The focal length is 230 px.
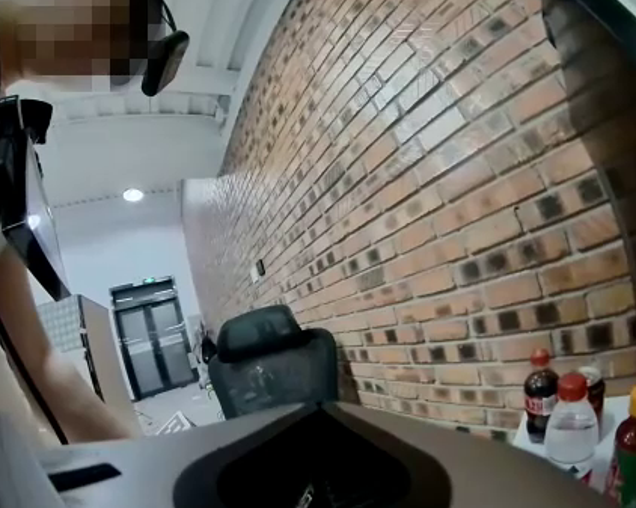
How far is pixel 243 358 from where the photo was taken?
30.97 inches

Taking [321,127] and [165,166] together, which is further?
[165,166]

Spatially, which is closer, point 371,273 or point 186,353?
point 371,273

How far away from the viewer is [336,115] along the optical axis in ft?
2.258

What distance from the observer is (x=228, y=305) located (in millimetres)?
2296

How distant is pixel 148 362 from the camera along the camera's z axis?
14.481 ft

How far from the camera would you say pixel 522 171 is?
32.3 centimetres

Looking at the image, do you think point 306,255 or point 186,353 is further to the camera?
point 186,353

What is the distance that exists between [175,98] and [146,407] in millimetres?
5517

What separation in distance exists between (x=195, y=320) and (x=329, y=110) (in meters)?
5.574

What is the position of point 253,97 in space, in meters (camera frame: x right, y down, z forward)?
(-0.363, -0.907, 1.177)

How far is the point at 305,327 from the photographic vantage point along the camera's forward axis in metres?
1.021

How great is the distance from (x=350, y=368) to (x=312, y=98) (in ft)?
3.343

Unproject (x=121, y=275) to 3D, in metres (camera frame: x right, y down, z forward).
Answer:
(-4.904, 0.380, 4.639)

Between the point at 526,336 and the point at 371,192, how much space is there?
0.509 m

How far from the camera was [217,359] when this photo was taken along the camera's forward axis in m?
0.790

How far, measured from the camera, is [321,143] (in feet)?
2.514
